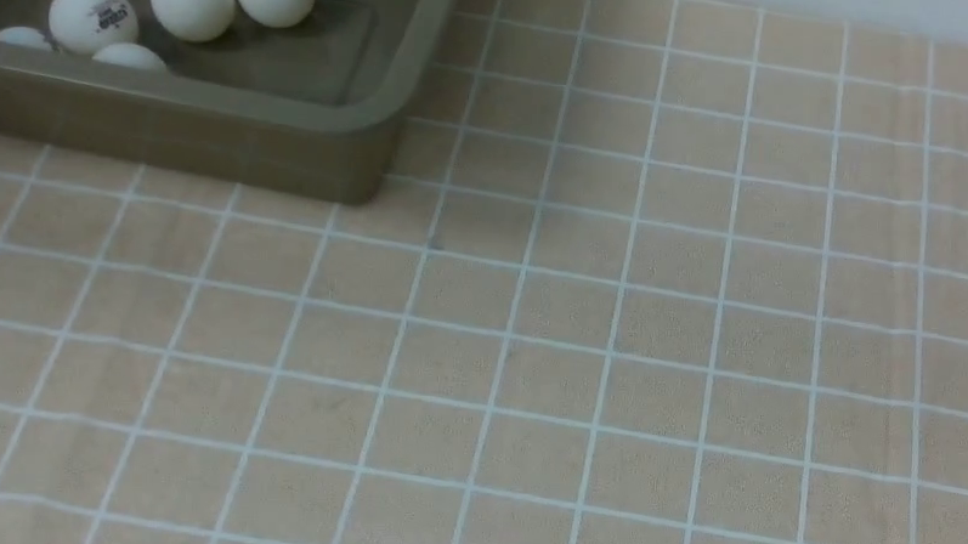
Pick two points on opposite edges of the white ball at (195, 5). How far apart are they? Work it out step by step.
Actual span ≈ 3.9 cm
Endpoints: (152, 5), (233, 5)
Apparent span = 233 - 152 = 81 px
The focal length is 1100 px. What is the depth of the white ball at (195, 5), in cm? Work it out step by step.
Distance = focal length · actual span / apparent span = 1100 · 3.9 / 81 = 53.0 cm
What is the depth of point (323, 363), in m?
0.49
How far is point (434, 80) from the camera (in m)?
0.58
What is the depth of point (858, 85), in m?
0.60
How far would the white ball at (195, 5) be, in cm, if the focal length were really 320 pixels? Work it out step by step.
Distance = focal length · actual span / apparent span = 320 · 3.9 / 81 = 15.4 cm
